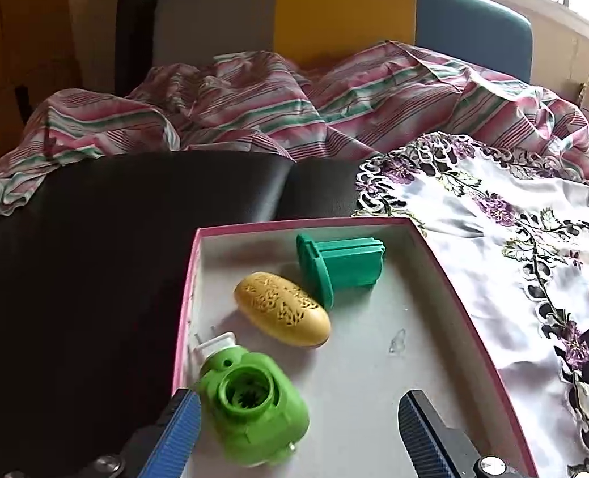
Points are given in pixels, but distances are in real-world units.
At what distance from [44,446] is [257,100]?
0.628 m

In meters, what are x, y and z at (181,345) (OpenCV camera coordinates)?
(-0.069, 0.062, 0.195)

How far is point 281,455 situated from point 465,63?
0.963 m

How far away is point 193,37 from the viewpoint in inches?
34.08

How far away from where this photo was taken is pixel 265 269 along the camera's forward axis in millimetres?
285

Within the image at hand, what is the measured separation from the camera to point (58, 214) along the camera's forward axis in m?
0.388

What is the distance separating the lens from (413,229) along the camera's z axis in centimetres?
29.2

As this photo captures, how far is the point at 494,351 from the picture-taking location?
0.225 metres

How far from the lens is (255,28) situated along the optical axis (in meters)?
0.838

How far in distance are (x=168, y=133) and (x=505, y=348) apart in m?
0.546

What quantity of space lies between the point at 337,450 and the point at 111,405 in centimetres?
15.1

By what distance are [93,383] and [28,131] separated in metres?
0.675

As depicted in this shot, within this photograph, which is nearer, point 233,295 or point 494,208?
point 233,295

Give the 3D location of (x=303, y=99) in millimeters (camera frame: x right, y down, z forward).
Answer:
(16, -273, 641)

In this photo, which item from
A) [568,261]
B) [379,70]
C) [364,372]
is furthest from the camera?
[379,70]

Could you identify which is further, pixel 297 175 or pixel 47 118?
pixel 47 118

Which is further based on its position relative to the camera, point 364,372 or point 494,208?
point 494,208

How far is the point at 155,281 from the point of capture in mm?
285

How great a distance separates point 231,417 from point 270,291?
0.309ft

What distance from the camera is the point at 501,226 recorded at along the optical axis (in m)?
0.367

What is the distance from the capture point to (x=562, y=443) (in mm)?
159

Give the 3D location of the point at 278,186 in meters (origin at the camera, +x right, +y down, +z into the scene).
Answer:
(-0.019, -0.064, 0.420)

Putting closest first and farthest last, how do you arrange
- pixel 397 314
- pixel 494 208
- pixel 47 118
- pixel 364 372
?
pixel 364 372 → pixel 397 314 → pixel 494 208 → pixel 47 118
